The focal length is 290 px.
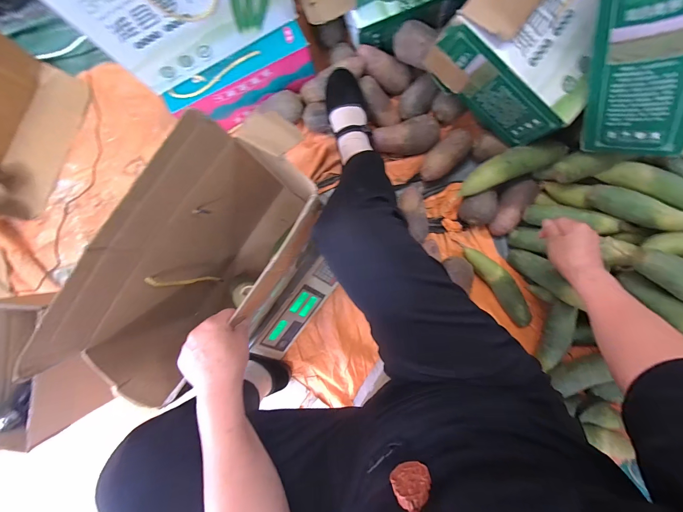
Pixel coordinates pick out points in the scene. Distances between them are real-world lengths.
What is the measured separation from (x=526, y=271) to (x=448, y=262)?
0.17 meters

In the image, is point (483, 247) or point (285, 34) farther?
point (483, 247)

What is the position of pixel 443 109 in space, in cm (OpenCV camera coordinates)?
(23.9, -34.6, 67.5)

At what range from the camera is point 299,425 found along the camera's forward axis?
40.6cm

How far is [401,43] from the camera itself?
24.69 inches

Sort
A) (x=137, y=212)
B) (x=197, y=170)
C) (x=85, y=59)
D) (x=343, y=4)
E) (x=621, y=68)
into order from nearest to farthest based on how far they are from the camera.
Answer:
(x=137, y=212), (x=197, y=170), (x=621, y=68), (x=343, y=4), (x=85, y=59)

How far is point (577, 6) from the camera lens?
483mm

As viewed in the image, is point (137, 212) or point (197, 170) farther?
point (197, 170)

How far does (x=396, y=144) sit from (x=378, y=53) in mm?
203

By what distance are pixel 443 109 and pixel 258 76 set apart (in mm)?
430

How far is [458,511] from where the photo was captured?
8.32 inches

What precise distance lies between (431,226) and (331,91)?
38.7 cm

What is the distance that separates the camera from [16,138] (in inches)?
31.85

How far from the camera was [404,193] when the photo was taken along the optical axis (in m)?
0.68

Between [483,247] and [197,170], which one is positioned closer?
[197,170]

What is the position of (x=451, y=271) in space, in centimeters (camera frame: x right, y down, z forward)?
(25.4, 3.5, 65.9)

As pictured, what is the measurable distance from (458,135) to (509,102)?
0.391 ft

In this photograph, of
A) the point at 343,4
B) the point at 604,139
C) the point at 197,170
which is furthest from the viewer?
the point at 343,4

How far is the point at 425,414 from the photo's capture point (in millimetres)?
334

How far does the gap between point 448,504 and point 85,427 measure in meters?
1.38

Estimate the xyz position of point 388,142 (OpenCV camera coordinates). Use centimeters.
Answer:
(11.0, -26.5, 67.0)

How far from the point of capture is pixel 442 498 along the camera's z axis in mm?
226

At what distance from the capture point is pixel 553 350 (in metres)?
0.63
